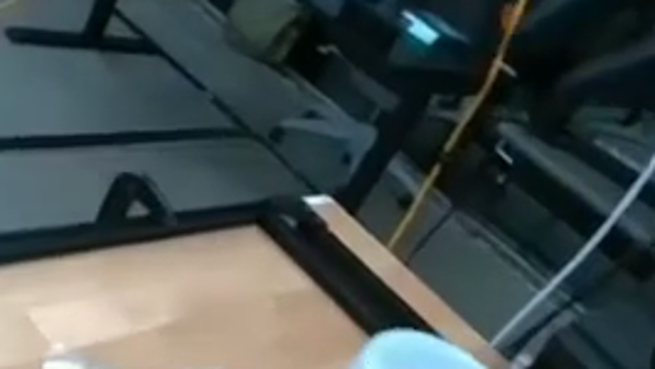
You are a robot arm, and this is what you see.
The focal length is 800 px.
Operator: Measure the surface at x=70, y=143 to the surface at x=318, y=129, straight line.
Robot: 1.2 m
Operator: Is it the case that the surface at x=126, y=47 is closer to the camera than the surface at x=518, y=161? True or false?
Robot: False
Operator: What's the depth of the surface at x=55, y=55 in this frame?
Robot: 3.1 m
Operator: Let me know the depth of the surface at x=375, y=43.
Robot: 2.2 m
Operator: Is it the case that the surface at x=318, y=129 lies farther from the camera than the surface at x=168, y=343? True or false?
Robot: True
Operator: At what distance from the camera does the surface at x=70, y=143 appear?
Robot: 2.6 m
